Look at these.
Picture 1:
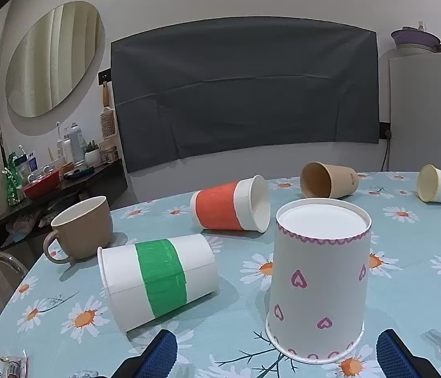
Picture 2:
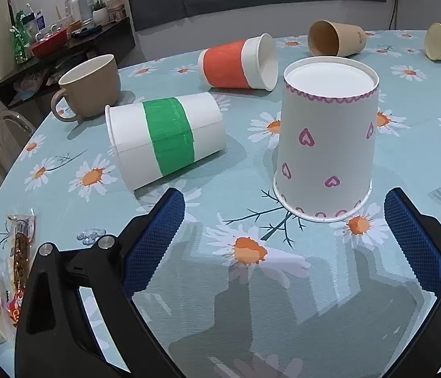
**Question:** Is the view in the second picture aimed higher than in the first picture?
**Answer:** no

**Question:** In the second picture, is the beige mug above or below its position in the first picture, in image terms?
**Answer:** above

